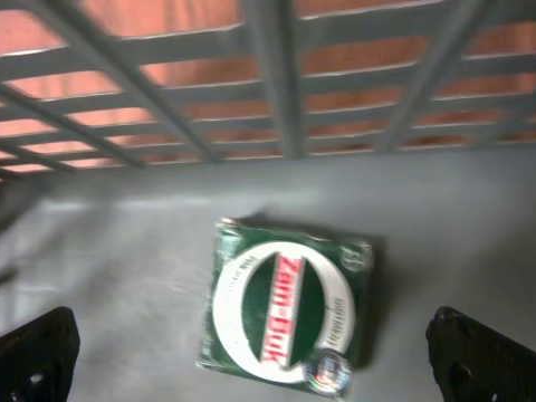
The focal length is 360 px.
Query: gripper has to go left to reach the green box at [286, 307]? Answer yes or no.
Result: No
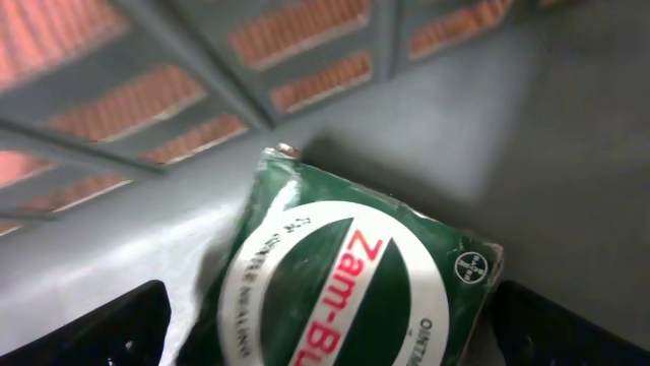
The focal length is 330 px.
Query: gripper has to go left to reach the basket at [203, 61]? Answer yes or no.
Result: Yes
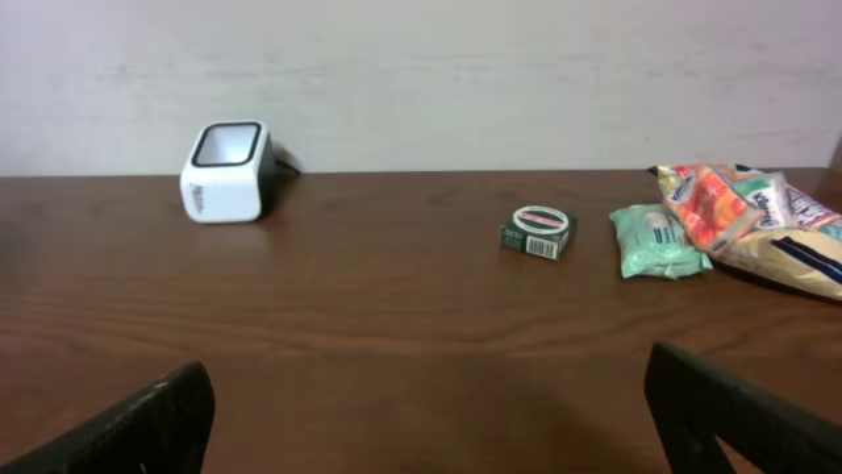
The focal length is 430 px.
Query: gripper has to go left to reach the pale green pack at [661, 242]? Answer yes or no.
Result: No
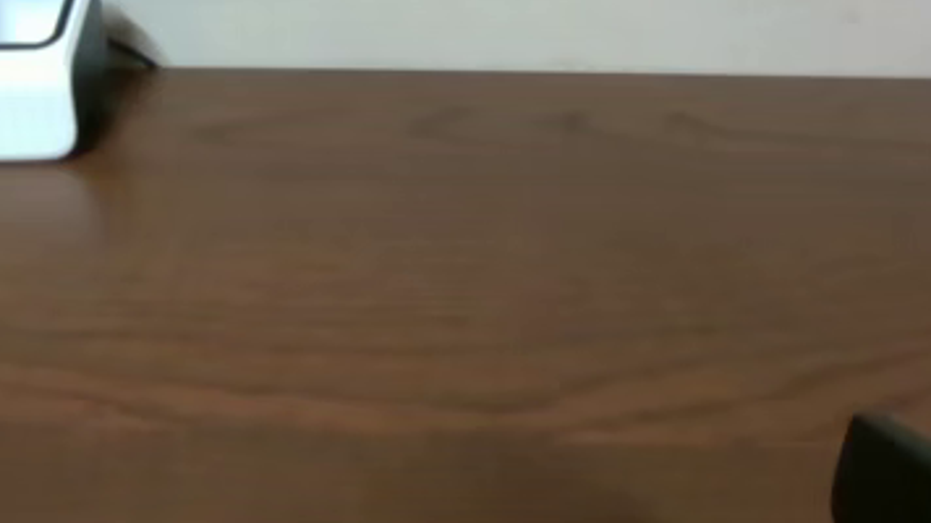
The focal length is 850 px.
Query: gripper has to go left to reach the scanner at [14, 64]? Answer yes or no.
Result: Yes
